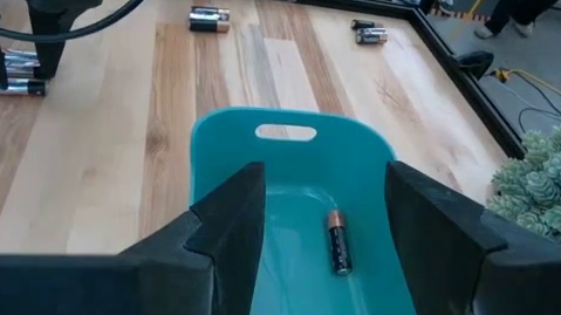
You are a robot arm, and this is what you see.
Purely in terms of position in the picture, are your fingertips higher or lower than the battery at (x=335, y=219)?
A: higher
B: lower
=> A
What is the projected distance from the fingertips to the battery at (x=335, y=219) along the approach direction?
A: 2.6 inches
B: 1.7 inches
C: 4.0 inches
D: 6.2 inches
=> D
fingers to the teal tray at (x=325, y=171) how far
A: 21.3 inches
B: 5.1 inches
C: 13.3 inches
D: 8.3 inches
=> D
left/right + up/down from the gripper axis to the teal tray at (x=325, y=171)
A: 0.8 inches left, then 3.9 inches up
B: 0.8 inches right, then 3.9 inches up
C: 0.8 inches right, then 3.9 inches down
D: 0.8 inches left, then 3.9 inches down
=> C
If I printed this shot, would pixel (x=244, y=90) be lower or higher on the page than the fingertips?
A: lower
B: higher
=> B
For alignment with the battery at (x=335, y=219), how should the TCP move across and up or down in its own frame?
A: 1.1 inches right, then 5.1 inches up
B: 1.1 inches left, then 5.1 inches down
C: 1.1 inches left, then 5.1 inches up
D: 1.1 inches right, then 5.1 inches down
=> D
